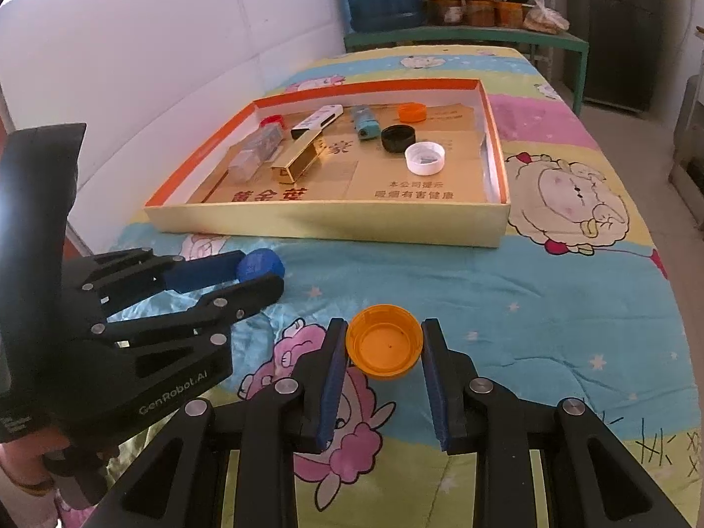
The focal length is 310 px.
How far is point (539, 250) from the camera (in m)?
0.172
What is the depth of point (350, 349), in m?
0.108
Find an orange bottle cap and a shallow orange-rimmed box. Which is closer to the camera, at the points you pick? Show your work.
Orange bottle cap: pixel (385, 337), depth ≈ 11.7 cm
Shallow orange-rimmed box: pixel (387, 220), depth ≈ 17.5 cm
Depths: 11.7 < 17.5
Closer: orange bottle cap
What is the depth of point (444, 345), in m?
0.097
